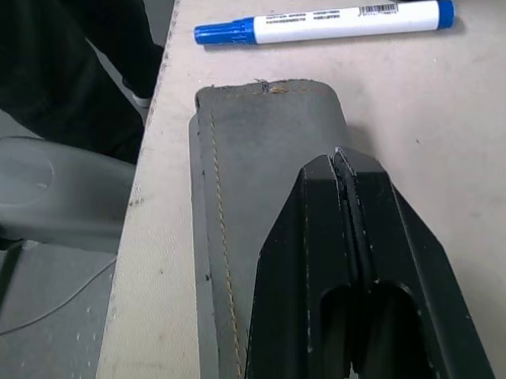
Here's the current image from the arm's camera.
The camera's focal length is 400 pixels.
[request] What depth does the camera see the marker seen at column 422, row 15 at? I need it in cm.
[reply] 18.7 centimetres
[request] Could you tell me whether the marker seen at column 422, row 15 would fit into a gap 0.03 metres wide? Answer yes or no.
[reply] yes
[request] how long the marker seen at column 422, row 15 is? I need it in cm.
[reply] 12.6 centimetres
